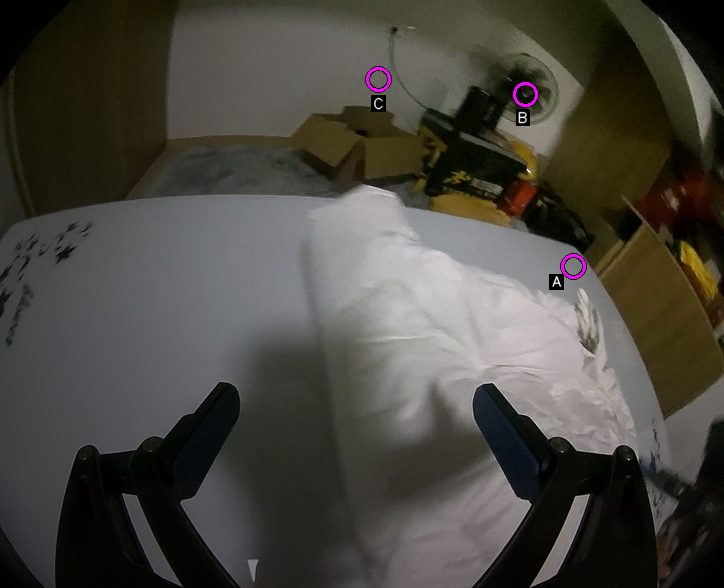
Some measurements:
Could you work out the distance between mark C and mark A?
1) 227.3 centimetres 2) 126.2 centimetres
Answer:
2
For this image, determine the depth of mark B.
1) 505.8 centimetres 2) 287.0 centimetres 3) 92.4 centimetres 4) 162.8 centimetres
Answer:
3
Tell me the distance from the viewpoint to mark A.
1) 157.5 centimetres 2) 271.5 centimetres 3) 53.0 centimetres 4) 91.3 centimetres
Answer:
3
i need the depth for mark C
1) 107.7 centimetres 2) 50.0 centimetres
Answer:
1
